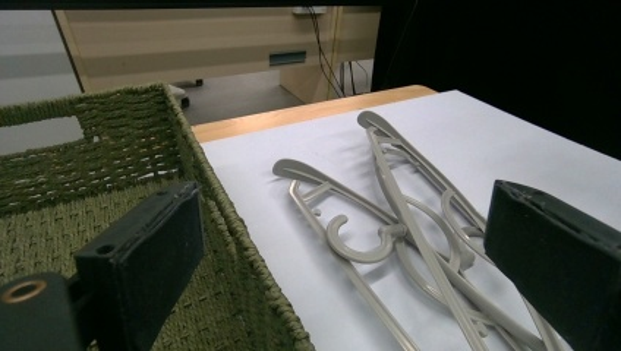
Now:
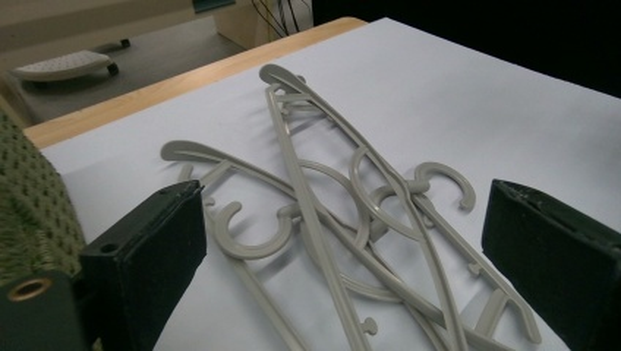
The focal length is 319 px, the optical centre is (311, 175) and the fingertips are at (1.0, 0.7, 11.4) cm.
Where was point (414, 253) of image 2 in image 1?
[500, 287]
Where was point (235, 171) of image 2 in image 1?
[332, 193]
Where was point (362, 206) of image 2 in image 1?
[453, 239]
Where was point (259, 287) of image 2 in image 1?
[367, 287]
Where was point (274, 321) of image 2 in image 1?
[382, 316]
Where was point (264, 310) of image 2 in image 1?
[373, 306]
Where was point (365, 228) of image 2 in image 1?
[457, 258]
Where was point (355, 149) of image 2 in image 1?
[438, 192]
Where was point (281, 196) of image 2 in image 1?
[374, 219]
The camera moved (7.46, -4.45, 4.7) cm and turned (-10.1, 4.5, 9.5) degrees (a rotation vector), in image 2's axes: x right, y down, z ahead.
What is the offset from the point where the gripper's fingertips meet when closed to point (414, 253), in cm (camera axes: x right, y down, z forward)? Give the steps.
In image 1: (500, 287)
Lens distortion: small
Without the rotation = (500, 287) rotated by (10.1, -4.5, -9.5) degrees = (472, 196)
Parallax in x = 472 - 414 = 58 px
Pixels from centre = 472 - 311 = 161 px
Depth = (focal length * move right - pixels from centre * move ahead) / parallax = (319 * 7.46 - 161 * 4.7) / 58 = (2379.74 - 756.7) / 58 = 1623.04 / 58 = 28.0 cm
Right of the camera = (x - centre x) * depth / focal length = (414 - 311) * 28.0 / 319 = 9.0 cm
Down from the camera = (y - centre y) * depth / focal length = (253 - 175) * 28.0 / 319 = 6.8 cm
From the fingertips = (right, down, depth) - fingertips = (9.0, 6.8, 28.0) - (1.0, 0.7, 11.4) = (8.0, 6.1, 16.6) cm
Would closing now pinch that exact spot? no
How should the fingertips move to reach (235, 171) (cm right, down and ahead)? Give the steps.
In image 1: (332, 193)
Lens distortion: small
Without the rotation = (332, 193) rotated by (10.1, -4.5, -9.5) degrees = (305, 135)
Parallax in x = 305 - 235 = 70 px
Pixels from centre = 305 - 311 = -6 px
Depth = (focal length * move right - pixels from centre * move ahead) / parallax = (319 * 7.46 - (-6) * 4.7) / 70 = (2379.74 - (-28.2)) / 70 = 2407.94 / 70 = 34.4 cm
Right of the camera = (x - centre x) * depth / focal length = (235 - 311) * 34.4 / 319 = -8.2 cm
Down from the camera = (y - centre y) * depth / focal length = (171 - 175) * 34.4 / 319 = -0.4 cm
From the fingertips = (right, down, depth) - fingertips = (-8.2, -0.4, 34.4) - (1.0, 0.7, 11.4) = (-9.2, -1.1, 23.0) cm
Would closing now pinch that exact spot? no
